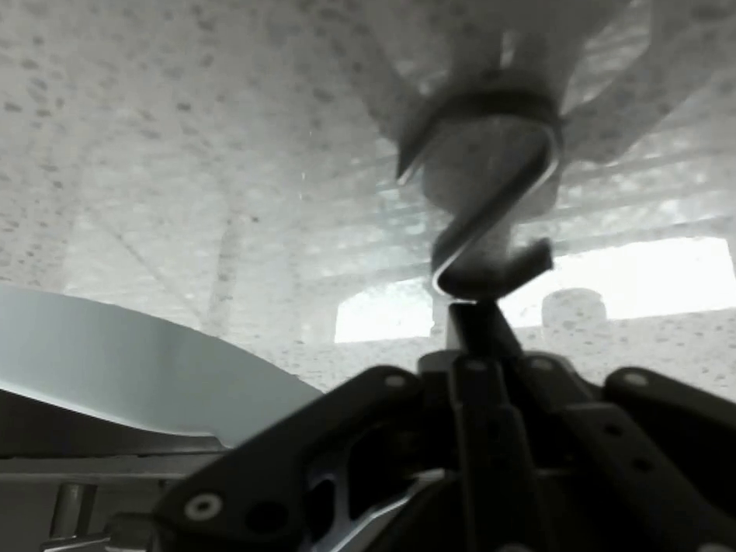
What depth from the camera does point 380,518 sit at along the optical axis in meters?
0.12

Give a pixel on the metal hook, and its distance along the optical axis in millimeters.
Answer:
(497, 205), 118 millimeters

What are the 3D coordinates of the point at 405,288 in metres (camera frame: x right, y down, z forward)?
(0.011, 0.004, 0.163)

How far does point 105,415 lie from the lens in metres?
0.52

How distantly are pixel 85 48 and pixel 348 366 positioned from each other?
0.535ft

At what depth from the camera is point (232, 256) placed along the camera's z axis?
0.502 feet

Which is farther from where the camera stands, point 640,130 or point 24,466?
point 24,466

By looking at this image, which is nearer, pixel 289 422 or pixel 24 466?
pixel 289 422

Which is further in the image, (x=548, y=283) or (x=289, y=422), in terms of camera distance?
(x=548, y=283)

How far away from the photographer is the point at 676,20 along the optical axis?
0.262 ft

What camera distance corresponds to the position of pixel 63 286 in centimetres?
17.8

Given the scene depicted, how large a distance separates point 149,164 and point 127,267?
0.180 ft

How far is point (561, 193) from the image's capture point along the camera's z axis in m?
0.12

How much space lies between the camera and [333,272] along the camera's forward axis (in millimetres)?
157

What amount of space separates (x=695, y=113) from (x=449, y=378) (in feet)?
0.22

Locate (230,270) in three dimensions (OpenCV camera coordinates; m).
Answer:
(-0.039, -0.002, 0.161)

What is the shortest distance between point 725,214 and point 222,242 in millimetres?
116

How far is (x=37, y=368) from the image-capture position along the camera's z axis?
1.536 feet
